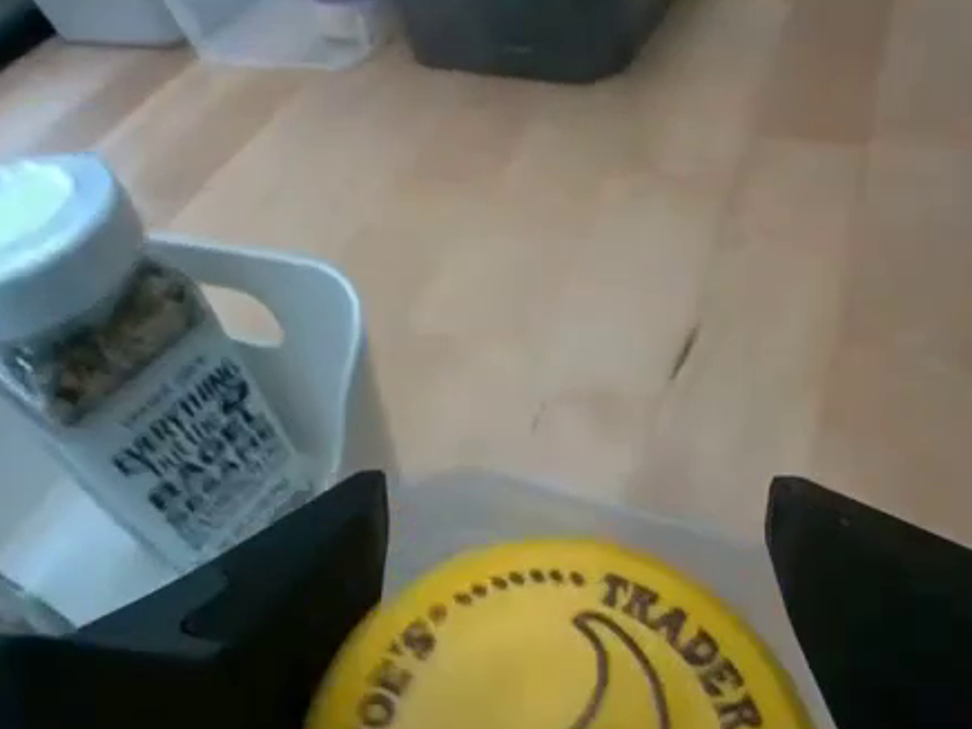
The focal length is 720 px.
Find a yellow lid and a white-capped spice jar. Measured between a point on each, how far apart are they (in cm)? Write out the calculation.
Yellow lid: at (556, 663), depth ≈ 7.1 cm
White-capped spice jar: at (21, 275), depth ≈ 12.6 cm
Difference in the image plane ≈ 10.1 cm
Depth difference = 12.6 - 7.1 = 5.5 cm
Distance = sqrt(difference in the image plane^2 + depth difference^2) = sqrt(10.1^2 + 5.5^2) = 11.5 cm
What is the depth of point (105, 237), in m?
0.135
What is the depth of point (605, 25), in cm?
32.8
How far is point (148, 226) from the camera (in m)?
0.319
